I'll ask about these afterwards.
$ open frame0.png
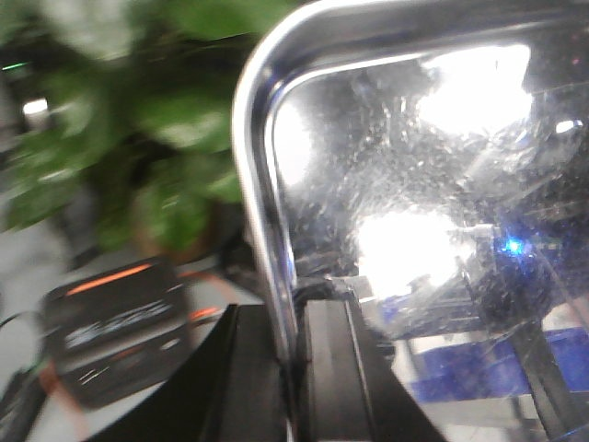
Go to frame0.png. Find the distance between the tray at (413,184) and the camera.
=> Approximately 5.4 inches.
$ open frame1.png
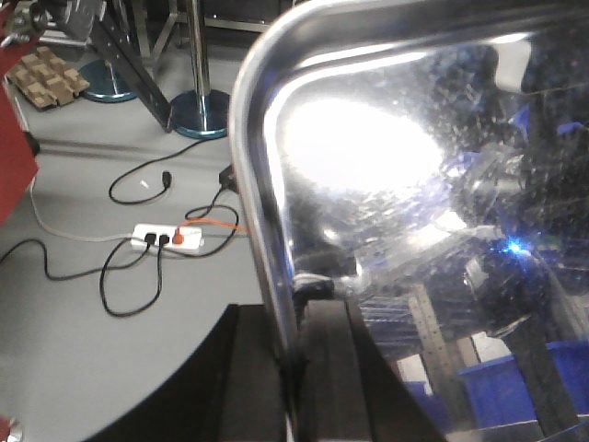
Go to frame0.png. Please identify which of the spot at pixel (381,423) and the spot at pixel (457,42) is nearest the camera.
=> The spot at pixel (381,423).
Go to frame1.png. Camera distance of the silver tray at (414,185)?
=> Approximately 6.5 inches.
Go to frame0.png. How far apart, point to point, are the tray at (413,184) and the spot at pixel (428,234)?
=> Approximately 0.7 inches.
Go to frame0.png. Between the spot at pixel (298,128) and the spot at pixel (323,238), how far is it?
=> Approximately 1.3 inches.
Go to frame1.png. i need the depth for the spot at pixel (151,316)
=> Approximately 50.5 inches.
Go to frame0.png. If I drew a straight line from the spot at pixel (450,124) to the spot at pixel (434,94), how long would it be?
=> Approximately 0.4 inches.
